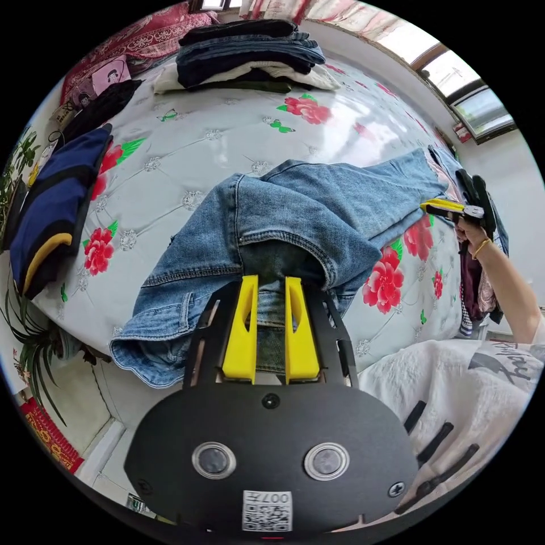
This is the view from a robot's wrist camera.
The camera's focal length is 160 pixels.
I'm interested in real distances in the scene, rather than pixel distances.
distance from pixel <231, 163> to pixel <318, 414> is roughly 34.2 cm
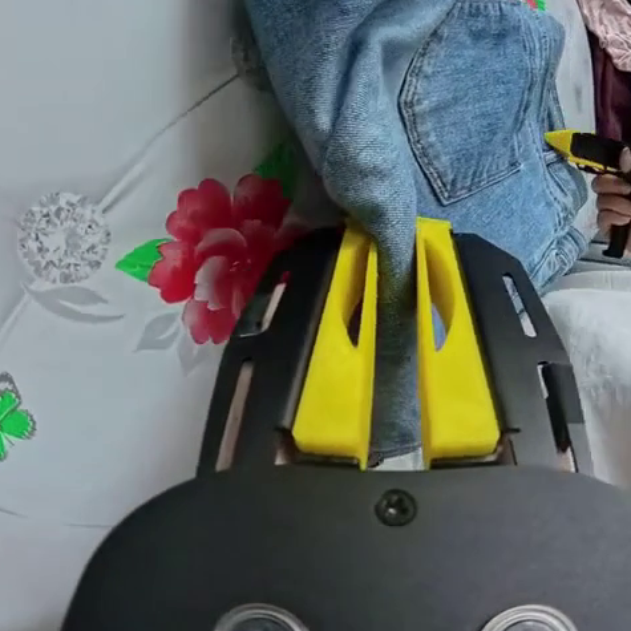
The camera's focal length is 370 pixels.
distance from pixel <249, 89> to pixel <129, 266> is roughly 10.9 cm
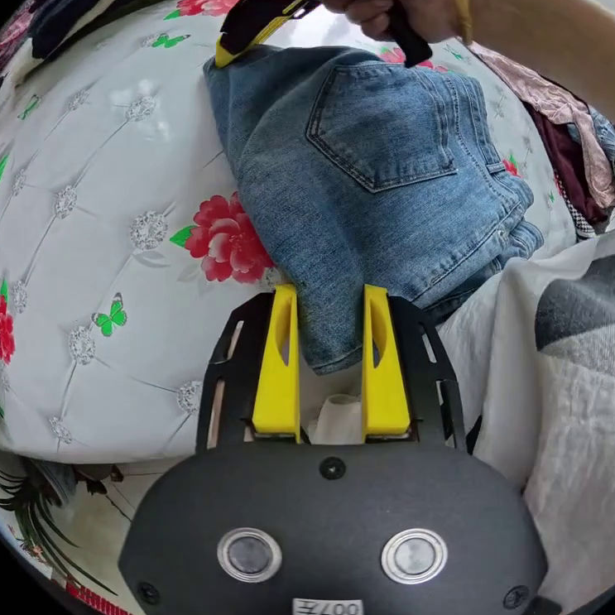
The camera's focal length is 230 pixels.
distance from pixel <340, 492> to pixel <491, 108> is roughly 64.8 cm
